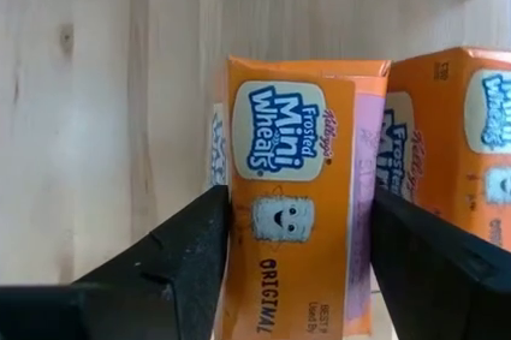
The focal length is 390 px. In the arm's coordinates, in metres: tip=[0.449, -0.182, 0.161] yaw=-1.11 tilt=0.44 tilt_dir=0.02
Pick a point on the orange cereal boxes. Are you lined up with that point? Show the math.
Orange cereal boxes: pixel (301, 196)
Where the gripper would land: (306, 204)
Gap right in the image ≈ -0.007 m
Gap up in the image ≈ 0.004 m
Image right, in the arm's axes = (cos(yaw), sin(yaw)) = (cos(-1.11), sin(-1.11)) = (0.445, -0.896)
Image up, in the arm's axes = (-sin(yaw), cos(yaw)) = (0.896, 0.445)
Move = gap right × image right + gap up × image up = -0.007 × (0.445, -0.896) + 0.004 × (0.896, 0.445) = (0.000, 0.008) m
Goal = tip + move = (0.449, -0.182) + (0.000, 0.008) = (0.449, -0.174) m
Distance to move = √(0.000² + 0.008²) = 0.008 m
Lined up (within 0.02 m)? 0.008 < 0.02, so yes
